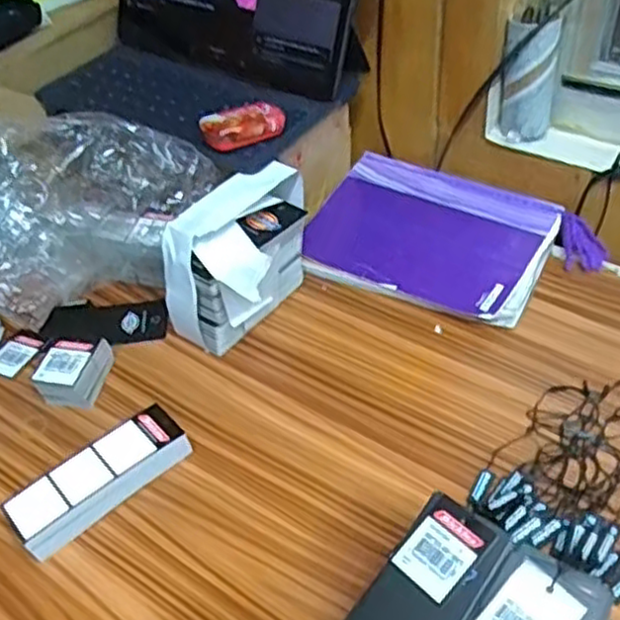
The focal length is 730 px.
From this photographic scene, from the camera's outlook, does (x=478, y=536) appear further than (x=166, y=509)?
No

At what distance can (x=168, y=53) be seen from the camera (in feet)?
2.380

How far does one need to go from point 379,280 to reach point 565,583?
30.5cm

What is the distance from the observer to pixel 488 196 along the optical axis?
2.220ft

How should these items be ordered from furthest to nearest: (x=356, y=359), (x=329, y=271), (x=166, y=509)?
(x=329, y=271)
(x=356, y=359)
(x=166, y=509)

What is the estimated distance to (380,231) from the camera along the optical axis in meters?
0.662

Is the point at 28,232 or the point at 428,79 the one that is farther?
the point at 428,79

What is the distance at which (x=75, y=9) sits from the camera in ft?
2.495

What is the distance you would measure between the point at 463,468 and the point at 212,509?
171 mm

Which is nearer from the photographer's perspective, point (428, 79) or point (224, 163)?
point (224, 163)

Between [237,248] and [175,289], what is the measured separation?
6.3 cm

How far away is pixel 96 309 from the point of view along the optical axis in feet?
2.103

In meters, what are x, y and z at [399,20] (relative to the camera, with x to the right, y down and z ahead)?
(0.079, -0.254, 0.646)

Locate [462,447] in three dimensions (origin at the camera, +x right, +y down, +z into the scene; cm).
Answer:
(10.5, 9.5, 50.5)

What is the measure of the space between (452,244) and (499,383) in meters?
0.148

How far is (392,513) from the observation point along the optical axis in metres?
0.472

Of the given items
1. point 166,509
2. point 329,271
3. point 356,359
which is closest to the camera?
point 166,509

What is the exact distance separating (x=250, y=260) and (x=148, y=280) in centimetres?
16.0

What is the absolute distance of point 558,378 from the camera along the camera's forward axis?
0.543m

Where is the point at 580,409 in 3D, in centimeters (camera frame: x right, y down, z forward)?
(19.2, 7.1, 52.0)

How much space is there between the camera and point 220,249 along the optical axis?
1.768 feet

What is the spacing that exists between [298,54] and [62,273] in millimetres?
285

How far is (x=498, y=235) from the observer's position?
2.082 ft
